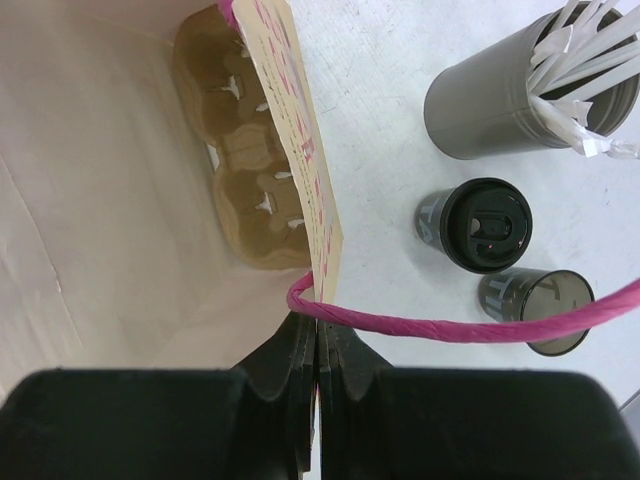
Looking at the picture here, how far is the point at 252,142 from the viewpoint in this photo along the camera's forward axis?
0.341m

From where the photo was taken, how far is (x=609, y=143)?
0.241 m

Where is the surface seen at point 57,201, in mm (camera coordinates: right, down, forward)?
(-124, -18, 186)

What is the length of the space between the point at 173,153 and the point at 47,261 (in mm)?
140

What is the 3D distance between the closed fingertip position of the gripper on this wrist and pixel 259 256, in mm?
207

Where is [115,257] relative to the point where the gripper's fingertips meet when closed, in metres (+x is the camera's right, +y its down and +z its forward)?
(-0.110, -0.008, 0.068)

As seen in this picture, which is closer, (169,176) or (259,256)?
(169,176)

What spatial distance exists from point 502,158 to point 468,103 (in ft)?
0.446

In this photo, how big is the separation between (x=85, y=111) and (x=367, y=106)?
28.3 cm

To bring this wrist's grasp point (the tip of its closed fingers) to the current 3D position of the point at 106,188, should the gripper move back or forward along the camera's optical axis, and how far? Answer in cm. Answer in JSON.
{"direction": "forward", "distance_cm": 7.0}

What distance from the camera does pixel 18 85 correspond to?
174 millimetres

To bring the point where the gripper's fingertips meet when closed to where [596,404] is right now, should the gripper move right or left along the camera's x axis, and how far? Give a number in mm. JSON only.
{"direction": "right", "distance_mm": 25}

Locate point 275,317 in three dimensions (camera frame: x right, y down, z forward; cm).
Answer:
(-2.9, 5.3, 26.6)

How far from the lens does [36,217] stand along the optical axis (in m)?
0.174

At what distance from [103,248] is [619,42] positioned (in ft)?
1.295

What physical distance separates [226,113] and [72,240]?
0.605 ft

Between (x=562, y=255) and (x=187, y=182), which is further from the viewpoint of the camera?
(x=562, y=255)

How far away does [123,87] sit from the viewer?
24.3cm

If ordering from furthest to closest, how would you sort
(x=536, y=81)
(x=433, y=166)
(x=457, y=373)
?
1. (x=433, y=166)
2. (x=536, y=81)
3. (x=457, y=373)

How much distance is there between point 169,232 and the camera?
0.274 m

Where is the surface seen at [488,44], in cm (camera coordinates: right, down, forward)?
(19.2, -21.9, 43.9)

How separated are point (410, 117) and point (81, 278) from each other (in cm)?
35.6

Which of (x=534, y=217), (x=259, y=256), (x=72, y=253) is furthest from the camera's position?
(x=534, y=217)

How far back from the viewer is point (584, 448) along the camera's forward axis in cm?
2.8

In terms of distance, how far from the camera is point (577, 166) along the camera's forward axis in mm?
484

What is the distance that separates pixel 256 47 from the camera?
0.119m

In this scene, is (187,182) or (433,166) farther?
(433,166)
